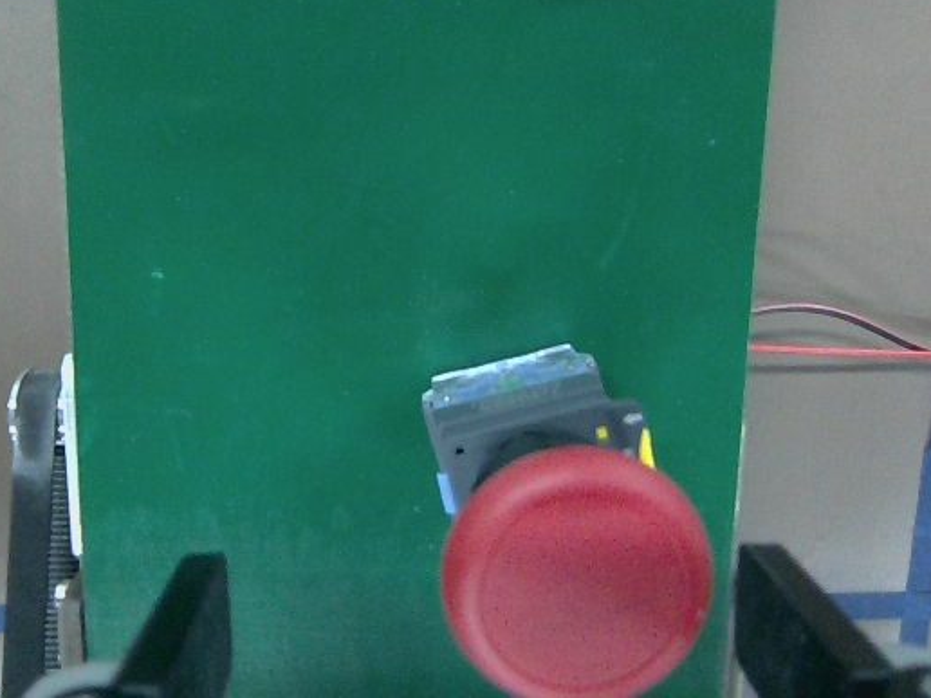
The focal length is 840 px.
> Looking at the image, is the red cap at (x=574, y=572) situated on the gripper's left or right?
Right
